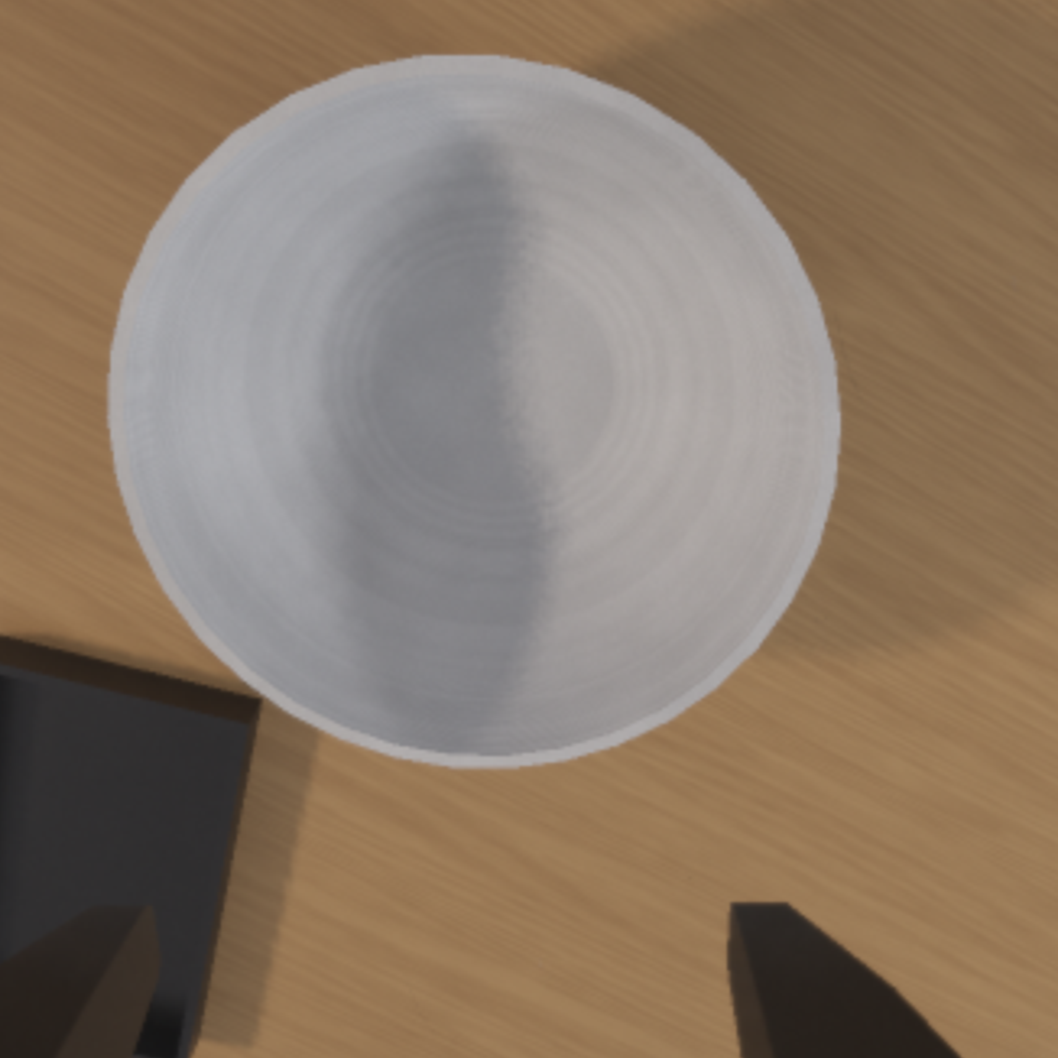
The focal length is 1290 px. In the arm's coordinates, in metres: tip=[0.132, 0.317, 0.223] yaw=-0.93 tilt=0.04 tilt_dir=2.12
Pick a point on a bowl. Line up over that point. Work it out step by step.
Bowl: pixel (475, 410)
Where the gripper would land: (547, 383)
Offset right in the picture ≈ -0.018 m
Offset up in the picture ≈ -0.007 m
Picture right, in the arm's axes = (cos(yaw), sin(yaw)) = (cos(-0.93), sin(-0.93)) = (0.598, -0.802)
Picture up, in the arm's axes = (-sin(yaw), cos(yaw)) = (0.802, 0.598)
Move = offset right × picture right + offset up × picture up = -0.018 × (0.598, -0.802) + (-0.007) × (0.802, 0.598) = (-0.016, 0.010) m
New position = tip + move = (0.132, 0.317) + (-0.016, 0.010) = (0.116, 0.327) m
Length of the move = √((-0.016)² + 0.010²) = 0.019 m
Lined up before moving (within 0.02 m)? 0.019 < 0.02, so yes
